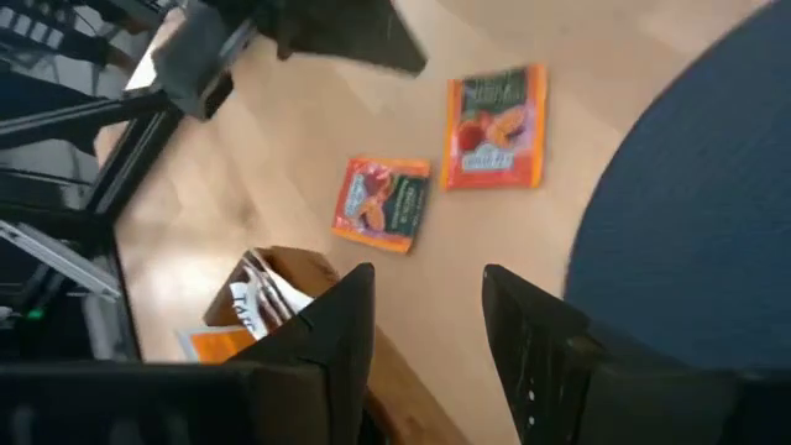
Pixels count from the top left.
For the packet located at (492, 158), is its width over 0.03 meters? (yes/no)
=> yes
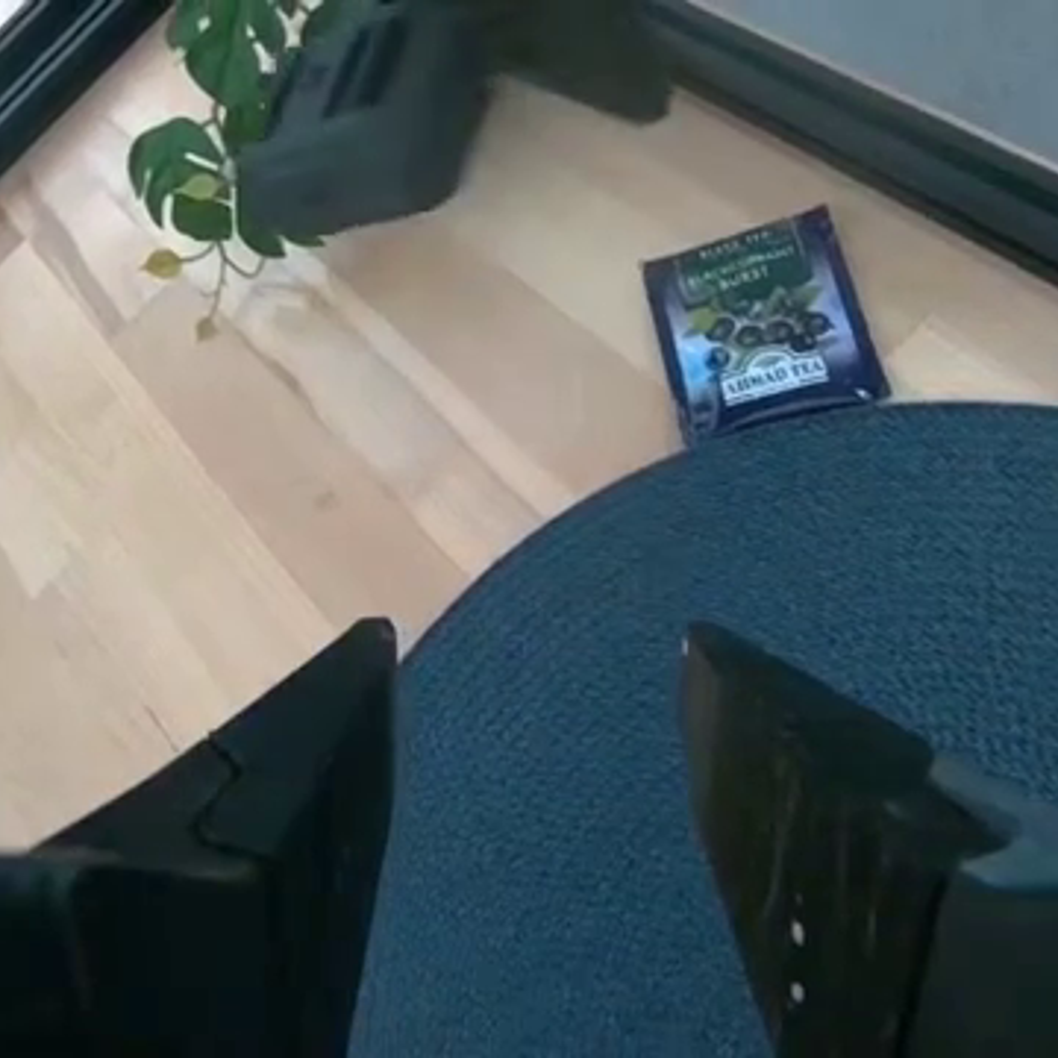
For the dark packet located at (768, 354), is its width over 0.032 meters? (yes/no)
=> yes
